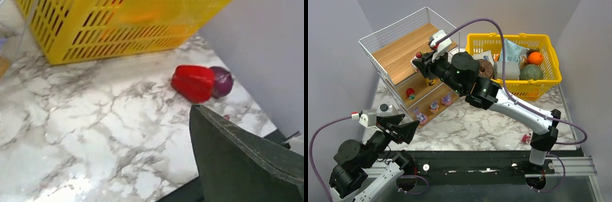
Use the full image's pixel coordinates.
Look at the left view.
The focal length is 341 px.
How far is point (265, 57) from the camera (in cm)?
89.3
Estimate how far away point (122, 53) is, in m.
0.723
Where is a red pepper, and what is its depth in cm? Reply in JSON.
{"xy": [193, 83], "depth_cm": 72.8}
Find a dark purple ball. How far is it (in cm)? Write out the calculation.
Pixel: (220, 80)
Edge pixels: (220, 67), (223, 96)
Size in pixels = sqrt((223 - 220)^2 + (96 - 67)^2) = 29 px
Physical size ≈ 6.9 cm
Depth = focal length * physical size / size in pixels = 341 * 6.9 / 29 = 81.1 cm
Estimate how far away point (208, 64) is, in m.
0.895
